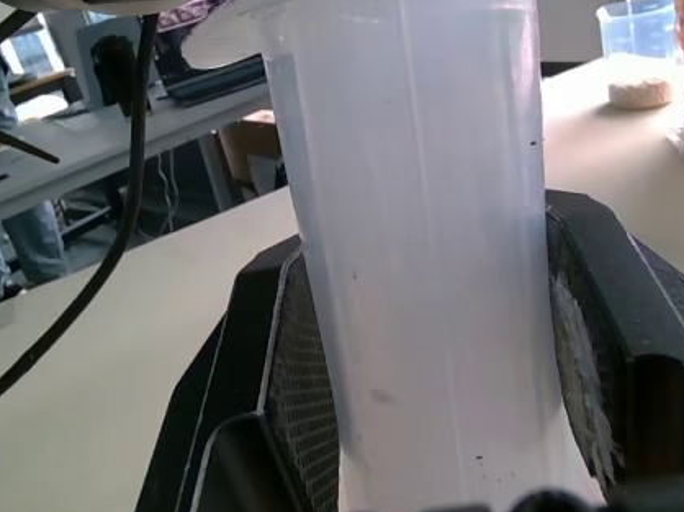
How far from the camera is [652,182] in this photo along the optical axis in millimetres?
451

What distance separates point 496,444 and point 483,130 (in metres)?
0.042

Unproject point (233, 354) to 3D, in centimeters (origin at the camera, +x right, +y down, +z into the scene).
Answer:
(-1.2, 1.0, 7.1)

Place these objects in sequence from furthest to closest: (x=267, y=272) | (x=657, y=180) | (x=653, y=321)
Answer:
(x=657, y=180), (x=267, y=272), (x=653, y=321)

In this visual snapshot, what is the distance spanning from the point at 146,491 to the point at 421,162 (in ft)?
0.144

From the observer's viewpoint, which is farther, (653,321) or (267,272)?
(267,272)

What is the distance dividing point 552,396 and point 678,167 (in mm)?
445

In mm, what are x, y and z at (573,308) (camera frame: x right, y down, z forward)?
(27, 6, 75)

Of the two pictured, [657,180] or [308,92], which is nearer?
[308,92]

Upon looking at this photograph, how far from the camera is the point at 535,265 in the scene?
80 mm

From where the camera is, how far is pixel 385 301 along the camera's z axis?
0.262ft

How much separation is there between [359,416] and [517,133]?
0.139 ft

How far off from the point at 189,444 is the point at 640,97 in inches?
24.62

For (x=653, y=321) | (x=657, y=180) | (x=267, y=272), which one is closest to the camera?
(x=653, y=321)

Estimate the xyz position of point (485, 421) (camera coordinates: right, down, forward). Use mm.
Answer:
(19, 22, 86)

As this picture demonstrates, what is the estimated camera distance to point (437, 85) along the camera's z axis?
2.79 inches

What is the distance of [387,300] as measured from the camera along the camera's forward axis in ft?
0.261

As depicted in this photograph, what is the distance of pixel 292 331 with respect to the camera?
7.9 cm

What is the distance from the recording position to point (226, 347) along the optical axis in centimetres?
7.2

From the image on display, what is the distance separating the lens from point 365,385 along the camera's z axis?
8.5 centimetres

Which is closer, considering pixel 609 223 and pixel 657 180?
pixel 609 223

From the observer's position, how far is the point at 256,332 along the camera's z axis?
0.073 m
